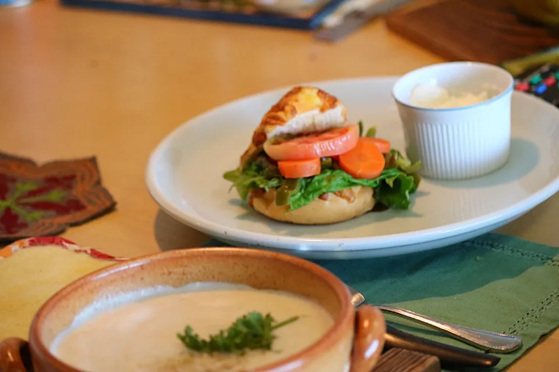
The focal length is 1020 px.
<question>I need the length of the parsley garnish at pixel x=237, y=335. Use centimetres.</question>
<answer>5.6 cm</answer>
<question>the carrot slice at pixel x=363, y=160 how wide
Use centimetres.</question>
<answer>3.1 cm</answer>
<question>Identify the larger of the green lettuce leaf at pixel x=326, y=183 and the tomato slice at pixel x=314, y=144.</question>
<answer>the green lettuce leaf</answer>
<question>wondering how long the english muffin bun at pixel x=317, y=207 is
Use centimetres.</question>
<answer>8.2 cm</answer>
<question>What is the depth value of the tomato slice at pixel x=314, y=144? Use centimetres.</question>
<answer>68.7 cm</answer>
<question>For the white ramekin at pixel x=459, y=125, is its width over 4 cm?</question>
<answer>yep</answer>
